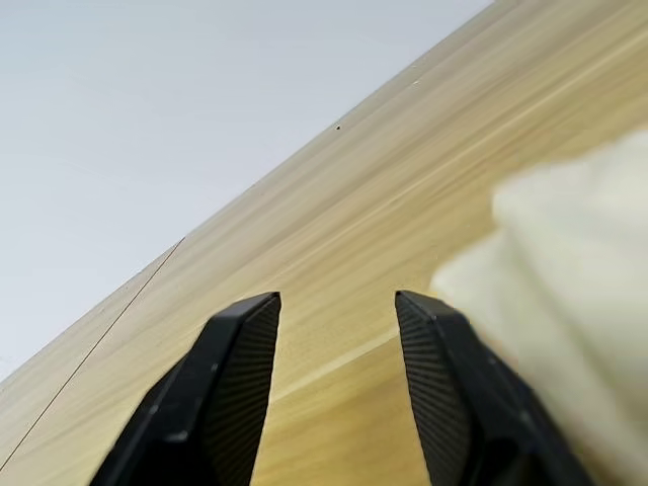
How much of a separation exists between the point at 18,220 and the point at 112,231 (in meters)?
0.152

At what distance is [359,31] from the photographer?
1.431 ft

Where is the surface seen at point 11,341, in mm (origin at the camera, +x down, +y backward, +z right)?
(168, -652, -687)

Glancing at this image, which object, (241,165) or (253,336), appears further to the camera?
(241,165)

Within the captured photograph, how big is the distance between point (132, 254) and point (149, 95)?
28.9 cm

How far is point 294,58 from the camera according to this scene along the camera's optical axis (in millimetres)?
445

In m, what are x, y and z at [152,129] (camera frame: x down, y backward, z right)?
(-0.209, -0.477, -0.274)

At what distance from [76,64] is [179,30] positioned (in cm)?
15.6

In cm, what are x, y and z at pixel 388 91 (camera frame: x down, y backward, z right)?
(-25.8, -46.0, 8.9)

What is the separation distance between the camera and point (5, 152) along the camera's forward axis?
18.51 inches

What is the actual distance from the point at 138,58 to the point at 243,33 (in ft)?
0.496

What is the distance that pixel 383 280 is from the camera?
17.2 cm

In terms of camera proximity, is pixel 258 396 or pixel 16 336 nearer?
pixel 258 396

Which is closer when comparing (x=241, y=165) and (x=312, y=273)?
(x=312, y=273)

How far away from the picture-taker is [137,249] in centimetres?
58.3

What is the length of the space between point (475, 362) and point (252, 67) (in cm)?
51.1

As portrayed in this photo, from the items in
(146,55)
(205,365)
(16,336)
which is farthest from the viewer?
(16,336)

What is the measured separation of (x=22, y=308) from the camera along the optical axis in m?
0.617

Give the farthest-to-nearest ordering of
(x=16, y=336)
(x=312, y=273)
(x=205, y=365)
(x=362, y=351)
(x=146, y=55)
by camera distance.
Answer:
(x=16, y=336) → (x=146, y=55) → (x=312, y=273) → (x=362, y=351) → (x=205, y=365)

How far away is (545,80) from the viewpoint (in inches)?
8.78

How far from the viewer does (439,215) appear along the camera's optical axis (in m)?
0.183

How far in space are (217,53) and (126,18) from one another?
0.392ft

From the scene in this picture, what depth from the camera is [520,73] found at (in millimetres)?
256
